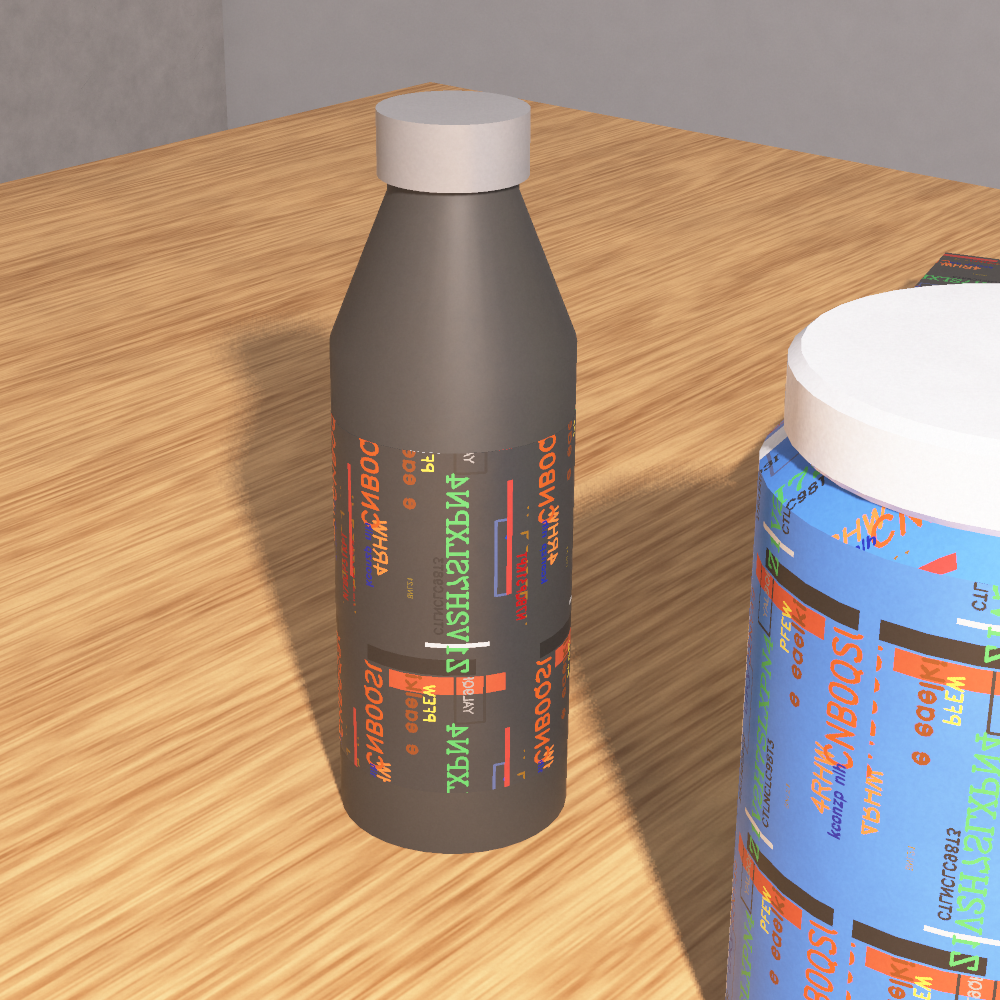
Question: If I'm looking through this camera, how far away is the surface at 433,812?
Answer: About 17.0 in.

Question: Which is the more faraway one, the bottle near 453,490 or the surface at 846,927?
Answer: The bottle near 453,490.

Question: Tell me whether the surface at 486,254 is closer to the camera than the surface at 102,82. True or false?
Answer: True.

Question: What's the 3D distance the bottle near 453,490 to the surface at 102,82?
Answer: About 156.7 in.

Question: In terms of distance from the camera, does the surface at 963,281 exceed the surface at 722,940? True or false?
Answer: True.

